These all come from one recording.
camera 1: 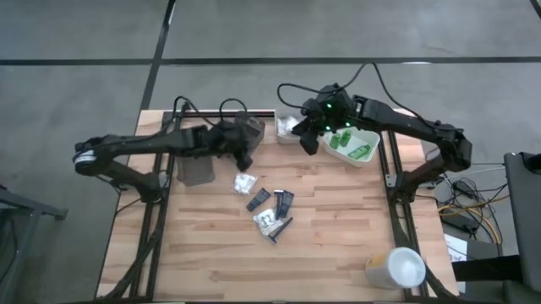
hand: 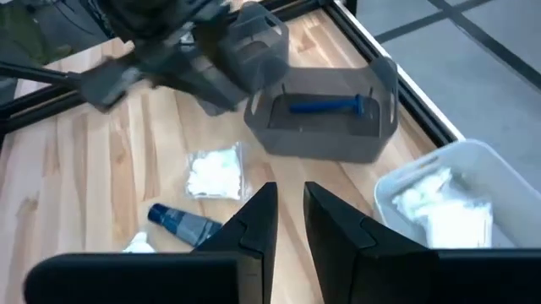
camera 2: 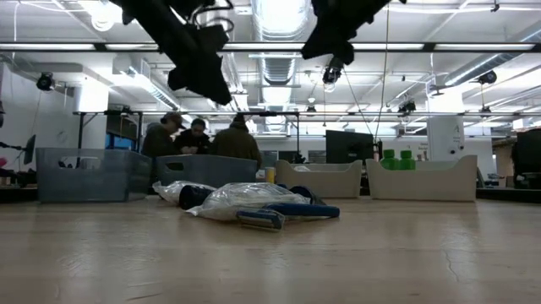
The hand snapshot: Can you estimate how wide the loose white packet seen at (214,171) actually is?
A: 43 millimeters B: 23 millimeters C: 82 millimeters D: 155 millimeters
C
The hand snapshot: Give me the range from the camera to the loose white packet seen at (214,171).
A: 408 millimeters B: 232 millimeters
A
